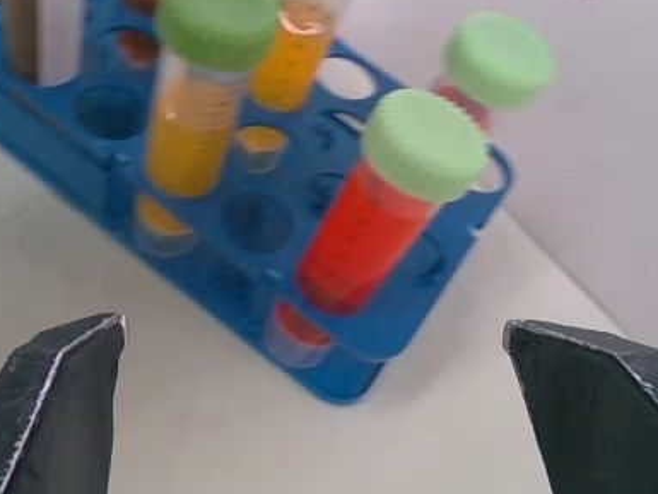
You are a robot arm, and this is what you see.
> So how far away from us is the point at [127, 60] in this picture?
~10 inches.
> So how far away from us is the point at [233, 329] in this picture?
~11 inches.
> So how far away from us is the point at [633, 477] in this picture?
~3 inches.
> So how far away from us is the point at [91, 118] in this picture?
~10 inches.
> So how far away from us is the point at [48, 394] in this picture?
~3 inches.
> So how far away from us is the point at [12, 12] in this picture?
~9 inches.
